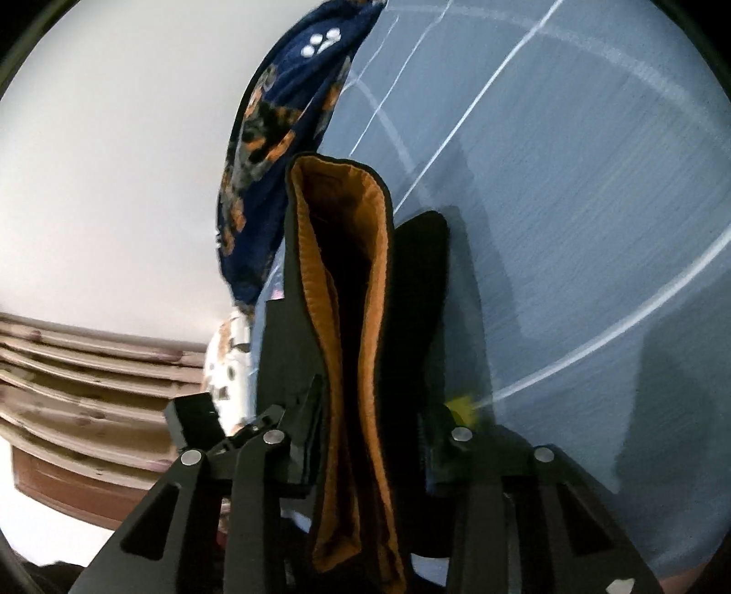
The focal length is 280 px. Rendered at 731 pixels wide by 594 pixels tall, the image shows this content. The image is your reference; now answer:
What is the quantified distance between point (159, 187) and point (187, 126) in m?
0.19

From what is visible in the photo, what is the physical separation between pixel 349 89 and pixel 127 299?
112.5 cm

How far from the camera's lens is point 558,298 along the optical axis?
0.07 meters

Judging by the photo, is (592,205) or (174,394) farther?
(174,394)

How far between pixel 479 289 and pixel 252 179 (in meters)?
0.44

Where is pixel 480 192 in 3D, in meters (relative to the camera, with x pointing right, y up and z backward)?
(0.050, 0.051, -0.107)

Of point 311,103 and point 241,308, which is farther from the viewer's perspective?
point 241,308

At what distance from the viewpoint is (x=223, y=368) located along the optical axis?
87.2 cm

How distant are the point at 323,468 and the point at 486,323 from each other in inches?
3.07

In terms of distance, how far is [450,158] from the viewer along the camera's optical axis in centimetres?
12.5

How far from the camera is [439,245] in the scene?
125 mm

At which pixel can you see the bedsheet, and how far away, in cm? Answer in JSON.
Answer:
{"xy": [571, 229], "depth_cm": 7.0}

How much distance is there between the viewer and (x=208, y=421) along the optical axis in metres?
0.31

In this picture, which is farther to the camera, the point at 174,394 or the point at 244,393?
the point at 174,394

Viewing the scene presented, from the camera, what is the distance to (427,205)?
0.460 feet

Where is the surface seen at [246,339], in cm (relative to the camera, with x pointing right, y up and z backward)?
(-39.2, -9.6, -87.2)

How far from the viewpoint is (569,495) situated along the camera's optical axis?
49 mm

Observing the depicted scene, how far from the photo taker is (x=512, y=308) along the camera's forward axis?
0.09m
